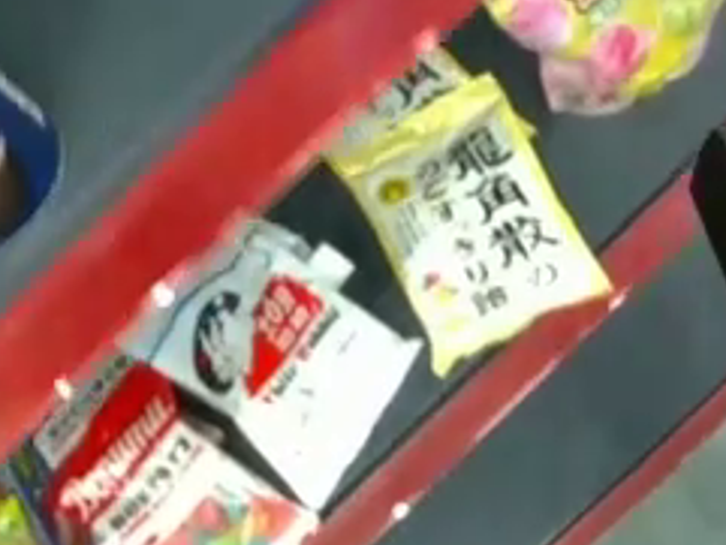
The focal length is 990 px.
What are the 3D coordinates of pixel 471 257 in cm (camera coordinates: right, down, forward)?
(7.3, -1.1, 70.8)

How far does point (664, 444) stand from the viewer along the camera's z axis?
41.17 inches

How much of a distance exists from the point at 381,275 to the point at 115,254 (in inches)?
16.42

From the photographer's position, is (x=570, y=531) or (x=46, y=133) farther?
(x=570, y=531)

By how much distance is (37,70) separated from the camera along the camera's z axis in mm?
360

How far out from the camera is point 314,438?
0.70m

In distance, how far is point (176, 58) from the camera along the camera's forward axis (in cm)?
33.4

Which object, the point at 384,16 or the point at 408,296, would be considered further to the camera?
the point at 408,296

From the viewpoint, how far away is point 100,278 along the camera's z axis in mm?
336

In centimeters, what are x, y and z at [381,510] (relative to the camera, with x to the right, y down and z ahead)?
(1.0, 16.7, 72.0)

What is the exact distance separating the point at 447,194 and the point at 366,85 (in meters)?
0.38

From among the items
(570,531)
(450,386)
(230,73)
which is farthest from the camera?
(570,531)

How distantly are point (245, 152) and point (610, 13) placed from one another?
401 mm

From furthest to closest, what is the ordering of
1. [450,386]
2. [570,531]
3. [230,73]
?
[570,531], [450,386], [230,73]

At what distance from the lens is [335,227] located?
0.77 m

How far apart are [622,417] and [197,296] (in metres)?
0.52

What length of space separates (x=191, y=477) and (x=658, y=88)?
1.420ft

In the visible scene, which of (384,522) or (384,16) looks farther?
(384,522)

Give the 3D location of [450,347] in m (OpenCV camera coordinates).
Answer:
(0.057, 0.051, 0.696)

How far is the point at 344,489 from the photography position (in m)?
0.71

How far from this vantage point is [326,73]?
339 millimetres

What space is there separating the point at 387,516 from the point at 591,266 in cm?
22.7

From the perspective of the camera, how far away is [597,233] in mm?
717
